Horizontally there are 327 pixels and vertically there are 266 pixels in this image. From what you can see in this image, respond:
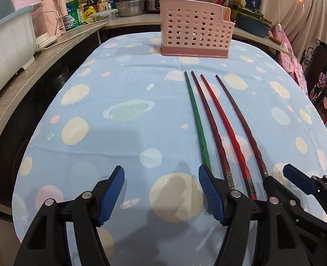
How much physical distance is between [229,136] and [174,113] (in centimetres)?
8.1

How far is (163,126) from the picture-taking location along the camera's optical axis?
0.179m

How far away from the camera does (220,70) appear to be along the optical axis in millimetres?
267

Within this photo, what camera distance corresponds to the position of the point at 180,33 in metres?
0.262

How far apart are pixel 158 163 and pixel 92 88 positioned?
0.190 m

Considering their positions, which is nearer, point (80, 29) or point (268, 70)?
point (268, 70)

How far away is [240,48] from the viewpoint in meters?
0.389

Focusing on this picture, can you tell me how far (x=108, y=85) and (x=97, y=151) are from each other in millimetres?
135

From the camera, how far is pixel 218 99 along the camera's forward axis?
21.1cm

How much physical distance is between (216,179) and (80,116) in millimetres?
201

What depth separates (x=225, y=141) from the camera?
6.55 inches

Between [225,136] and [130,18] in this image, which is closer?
[225,136]

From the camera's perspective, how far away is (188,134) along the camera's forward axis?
6.77 inches

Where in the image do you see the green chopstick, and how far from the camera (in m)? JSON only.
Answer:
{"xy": [197, 121], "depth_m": 0.183}

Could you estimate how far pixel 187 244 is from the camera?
100mm

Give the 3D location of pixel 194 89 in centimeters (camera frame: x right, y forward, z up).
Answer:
(5.3, 22.5, 7.3)

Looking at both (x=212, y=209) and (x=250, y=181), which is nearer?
(x=212, y=209)

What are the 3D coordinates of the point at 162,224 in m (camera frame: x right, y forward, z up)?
(-0.001, 0.113, -0.087)
